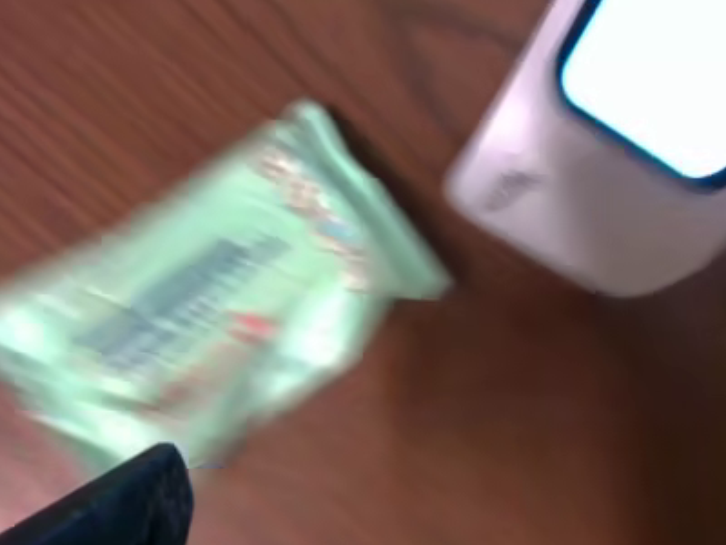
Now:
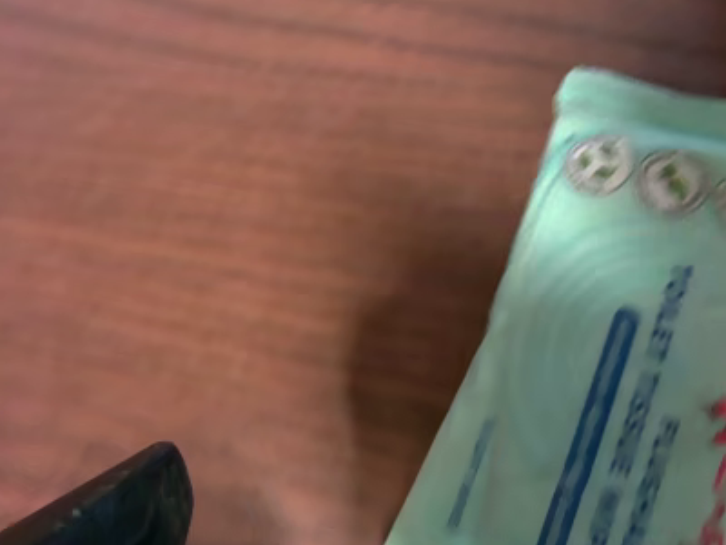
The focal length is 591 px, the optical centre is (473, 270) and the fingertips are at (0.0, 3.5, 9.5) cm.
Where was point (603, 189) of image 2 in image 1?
[272, 178]
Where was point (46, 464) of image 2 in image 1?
out of view
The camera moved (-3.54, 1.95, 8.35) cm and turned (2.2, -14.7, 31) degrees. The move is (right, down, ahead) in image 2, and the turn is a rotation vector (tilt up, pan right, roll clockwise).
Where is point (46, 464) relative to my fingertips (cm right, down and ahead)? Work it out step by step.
Match in image 1: out of view, so can't triangulate
Depth by eye ≈ 14.8 cm
Right of the camera ≈ -10.9 cm
Down from the camera ≈ 4.9 cm
Offset = (right, down, depth) - fingertips = (-10.9, 4.9, 14.8) - (0.0, 3.5, 9.5) = (-10.9, 1.4, 5.3) cm
Between the fingers? no
